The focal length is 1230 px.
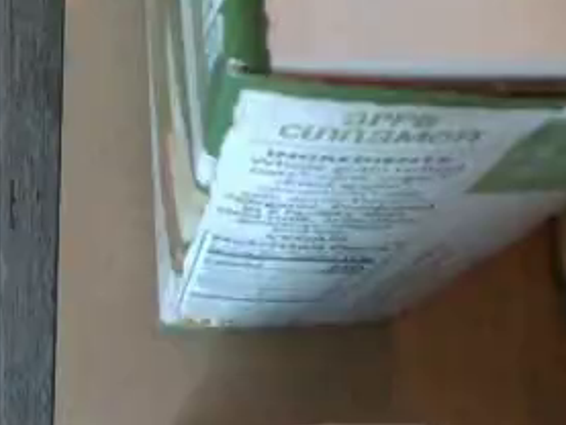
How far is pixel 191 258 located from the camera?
0.241 meters

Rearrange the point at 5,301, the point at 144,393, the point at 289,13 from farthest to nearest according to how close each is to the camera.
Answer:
1. the point at 5,301
2. the point at 144,393
3. the point at 289,13

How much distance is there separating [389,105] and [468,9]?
0.014m

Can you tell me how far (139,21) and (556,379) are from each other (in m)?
0.154

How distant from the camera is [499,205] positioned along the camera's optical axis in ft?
0.660

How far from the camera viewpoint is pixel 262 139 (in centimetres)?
16.3

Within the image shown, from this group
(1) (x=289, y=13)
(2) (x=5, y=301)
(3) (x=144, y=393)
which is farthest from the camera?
(2) (x=5, y=301)

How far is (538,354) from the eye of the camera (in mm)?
348

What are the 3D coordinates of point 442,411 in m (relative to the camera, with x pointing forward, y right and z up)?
(0.341, 0.044, -0.055)

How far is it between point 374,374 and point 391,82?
205mm

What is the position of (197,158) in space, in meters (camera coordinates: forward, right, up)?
(0.183, -0.013, 0.008)

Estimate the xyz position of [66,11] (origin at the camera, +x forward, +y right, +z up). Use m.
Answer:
(0.357, -0.062, 0.058)

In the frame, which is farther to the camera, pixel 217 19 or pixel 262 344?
pixel 262 344

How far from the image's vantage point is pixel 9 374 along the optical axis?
0.406 m

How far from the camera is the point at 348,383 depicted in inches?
13.36

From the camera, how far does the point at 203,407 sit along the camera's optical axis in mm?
333

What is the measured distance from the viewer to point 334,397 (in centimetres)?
33.8

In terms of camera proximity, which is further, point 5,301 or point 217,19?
point 5,301

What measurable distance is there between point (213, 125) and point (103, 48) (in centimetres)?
19.7

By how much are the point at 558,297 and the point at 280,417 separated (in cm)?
8.5

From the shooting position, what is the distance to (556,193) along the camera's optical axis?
198mm
